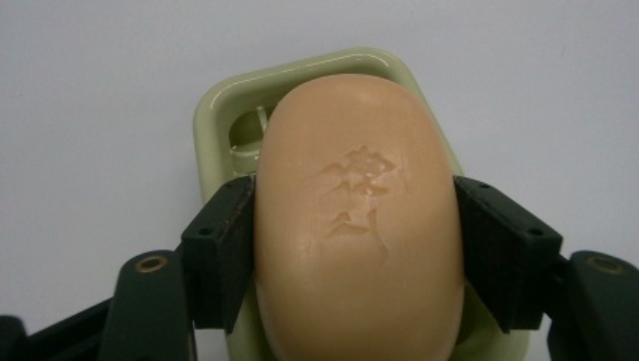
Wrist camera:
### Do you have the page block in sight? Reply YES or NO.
NO

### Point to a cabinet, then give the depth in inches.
not in the image

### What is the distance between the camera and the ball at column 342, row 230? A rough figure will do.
not visible

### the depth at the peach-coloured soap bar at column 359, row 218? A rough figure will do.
3 inches

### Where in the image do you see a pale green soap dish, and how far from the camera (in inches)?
column 219, row 119, 5 inches

